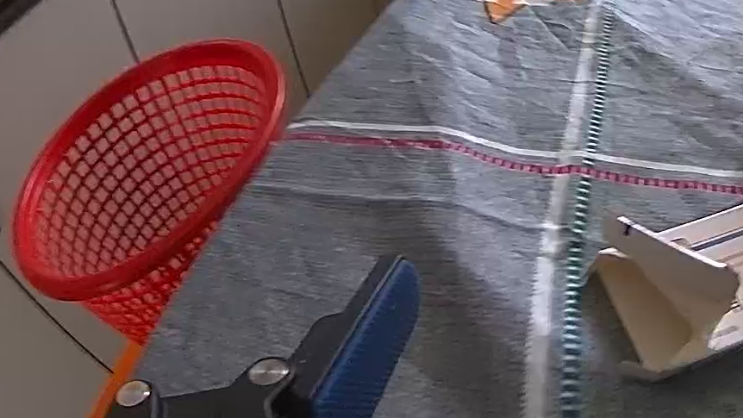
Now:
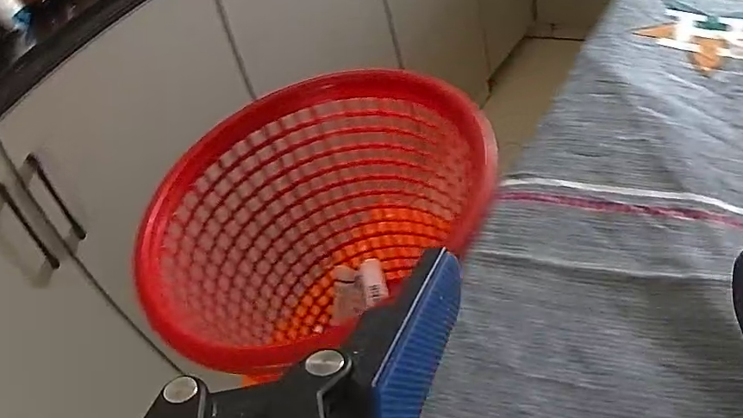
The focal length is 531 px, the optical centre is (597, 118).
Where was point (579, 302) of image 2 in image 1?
[321, 224]
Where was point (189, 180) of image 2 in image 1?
[61, 151]
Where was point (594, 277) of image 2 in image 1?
[337, 203]
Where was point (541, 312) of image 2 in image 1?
[290, 233]
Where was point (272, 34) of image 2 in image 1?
[163, 21]
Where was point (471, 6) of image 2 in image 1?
out of view
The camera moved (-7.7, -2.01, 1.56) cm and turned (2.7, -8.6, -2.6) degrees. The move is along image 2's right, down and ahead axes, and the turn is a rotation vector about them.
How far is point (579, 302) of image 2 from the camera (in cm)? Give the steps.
Same point in image 1: (321, 224)
Lens distortion: too large to triangulate
Depth by eye ≈ 18.5 cm
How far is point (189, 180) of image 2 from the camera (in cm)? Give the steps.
Same point in image 1: (61, 151)
Lens distortion: too large to triangulate
Depth by eye ≈ 24.7 cm
